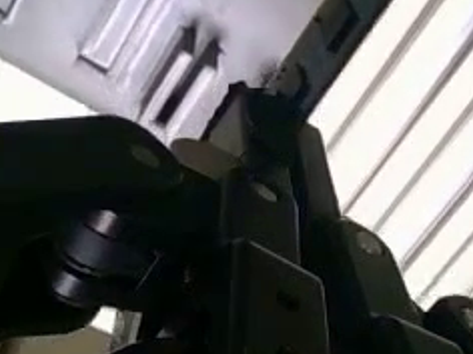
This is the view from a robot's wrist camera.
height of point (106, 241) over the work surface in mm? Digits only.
204
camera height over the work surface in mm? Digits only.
294
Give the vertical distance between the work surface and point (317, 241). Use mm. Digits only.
188
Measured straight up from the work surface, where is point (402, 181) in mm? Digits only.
0
